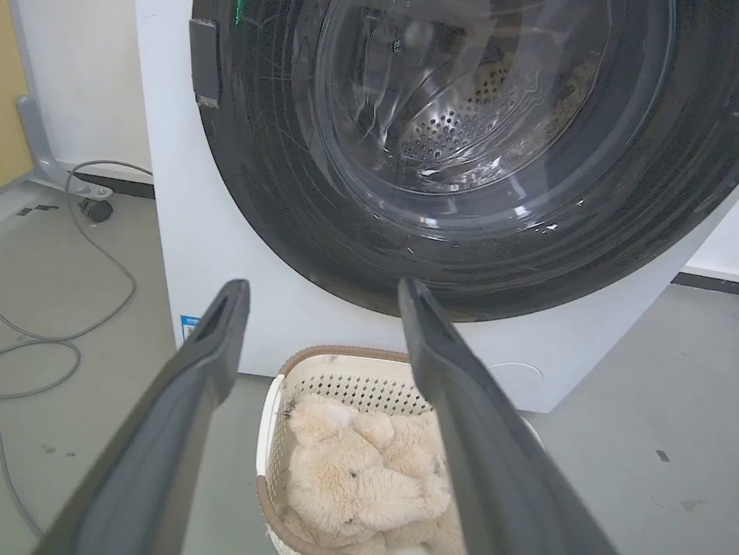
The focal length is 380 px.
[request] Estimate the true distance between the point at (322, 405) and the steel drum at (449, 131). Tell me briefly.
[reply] roughly 35.0 centimeters
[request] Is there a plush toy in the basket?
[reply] Yes, a fluffy plush toy is lying in the basket.
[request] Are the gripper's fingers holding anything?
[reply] No, they're empty.
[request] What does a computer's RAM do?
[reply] Temporarily stores data in use
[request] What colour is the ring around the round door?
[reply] The ring around the door is black.
